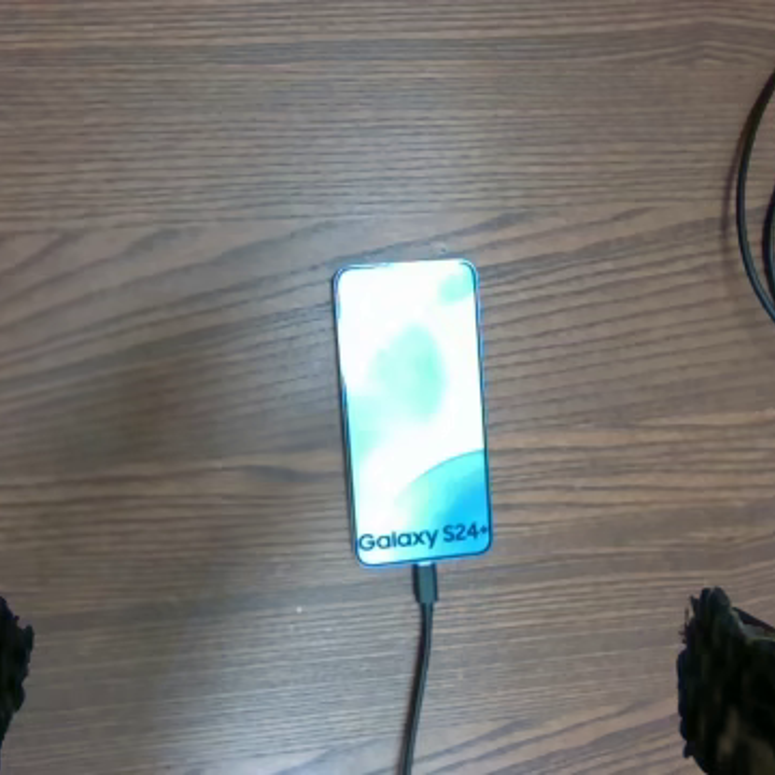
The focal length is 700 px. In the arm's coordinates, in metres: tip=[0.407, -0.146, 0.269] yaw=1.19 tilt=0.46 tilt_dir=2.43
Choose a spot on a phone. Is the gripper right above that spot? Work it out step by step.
Phone: pixel (410, 351)
Going straight down, the gripper lands at: (274, 440)
Offset right in the image ~ 0.069 m
Offset up in the image ~ 0.047 m
Image right, in the arm's axes = (cos(yaw), sin(yaw)) = (cos(1.19), sin(1.19)) = (0.372, 0.928)
Image up, in the arm's axes = (-sin(yaw), cos(yaw)) = (-0.928, 0.372)
Move = offset right * image right + offset up * image up = 0.069 * (0.372, 0.928) + 0.047 * (-0.928, 0.372) = (-0.018, 0.082) m
Goal = tip + move = (0.407, -0.146) + (-0.018, 0.082) = (0.389, -0.064) m
Distance to move = sqrt((-0.018)**2 + 0.082**2) = 0.084 m
Lined up (within 0.02 m)? 0.084 >= 0.02, so no
